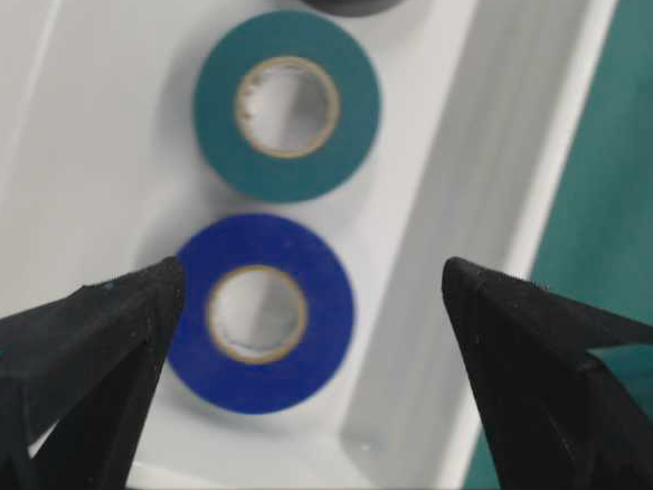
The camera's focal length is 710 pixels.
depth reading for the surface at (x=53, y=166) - 27.4 centimetres.
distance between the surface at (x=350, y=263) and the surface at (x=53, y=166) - 12.3 centimetres.
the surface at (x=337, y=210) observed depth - 28.2 centimetres.
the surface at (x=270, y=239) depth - 26.1 centimetres.
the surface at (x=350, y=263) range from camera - 28.3 centimetres.
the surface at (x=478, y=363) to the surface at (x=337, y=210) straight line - 14.5 centimetres.
